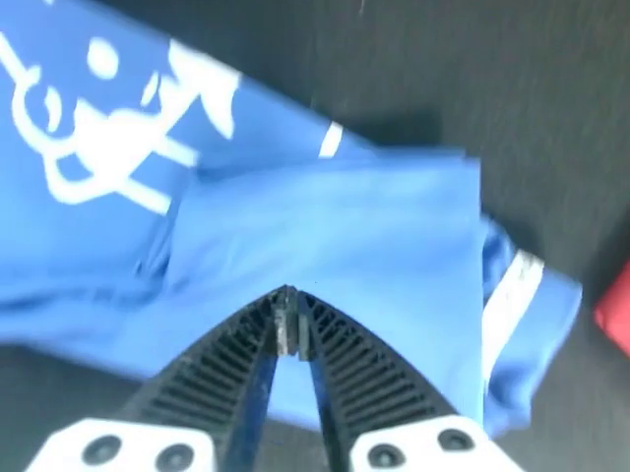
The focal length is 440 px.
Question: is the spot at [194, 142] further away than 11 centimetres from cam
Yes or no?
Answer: yes

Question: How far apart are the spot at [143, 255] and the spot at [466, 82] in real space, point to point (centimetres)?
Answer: roughly 14.4 centimetres

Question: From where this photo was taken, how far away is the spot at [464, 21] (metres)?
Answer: Around 0.165 metres.

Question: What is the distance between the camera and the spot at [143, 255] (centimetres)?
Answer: Its depth is about 18.0 centimetres.

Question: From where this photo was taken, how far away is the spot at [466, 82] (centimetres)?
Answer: 17.0 centimetres, roughly.

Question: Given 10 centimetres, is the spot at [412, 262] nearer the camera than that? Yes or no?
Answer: no

